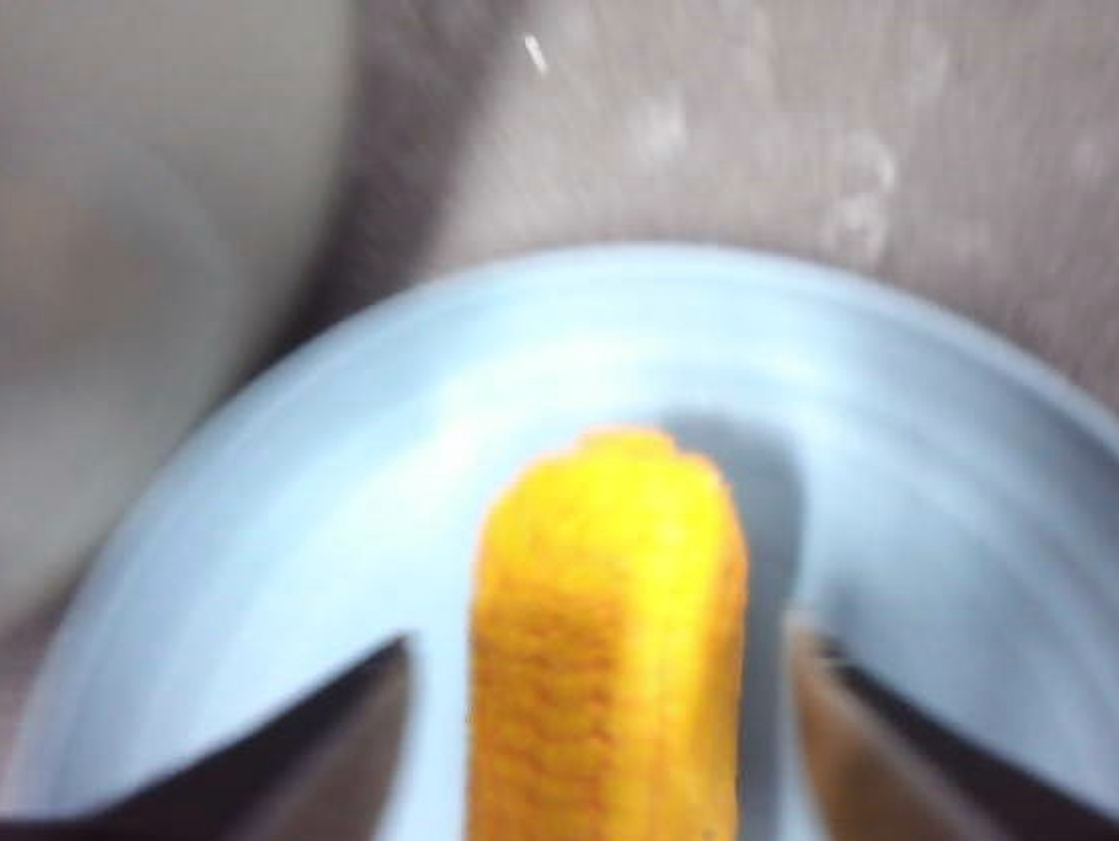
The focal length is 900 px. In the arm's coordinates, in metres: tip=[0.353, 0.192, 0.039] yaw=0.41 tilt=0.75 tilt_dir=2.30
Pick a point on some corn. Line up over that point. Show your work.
Corn: at (610, 583)
Where the gripper would land: (604, 652)
Gap right in the image ≈ 0.005 m
Gap up in the image ≈ 0.007 m
Image right, in the arm's axes = (cos(yaw), sin(yaw)) = (cos(0.41), sin(0.41)) = (0.917, 0.399)
Image up, in the arm's axes = (-sin(yaw), cos(yaw)) = (-0.399, 0.917)
Move = gap right · image right + gap up · image up = 0.005 · (0.917, 0.399) + 0.007 · (-0.399, 0.917) = (0.002, 0.008) m
Target = tip + move = (0.353, 0.192) + (0.002, 0.008) = (0.355, 0.200) m
Distance to move = √(0.002² + 0.008²) = 0.008 m
Lined up before the move (within 0.02 m)? 0.008 < 0.02, so yes
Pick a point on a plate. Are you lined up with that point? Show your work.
Plate: at (993, 542)
Where the gripper would land: (604, 652)
Gap right in the image ≈ 0.058 m
Gap up in the image ≈ 0.017 m
Image right, in the arm's axes = (cos(yaw), sin(yaw)) = (cos(0.41), sin(0.41)) = (0.917, 0.399)
Image up, in the arm's axes = (-sin(yaw), cos(yaw)) = (-0.399, 0.917)
Move = gap right · image right + gap up · image up = 0.058 · (0.917, 0.399) + 0.017 · (-0.399, 0.917) = (0.046, 0.039) m
Target = tip + move = (0.353, 0.192) + (0.046, 0.039) = (0.399, 0.231) m
Distance to move = √(0.046² + 0.039²) = 0.060 m
Lined up (within 0.02 m)? 0.060 ≥ 0.02, so no
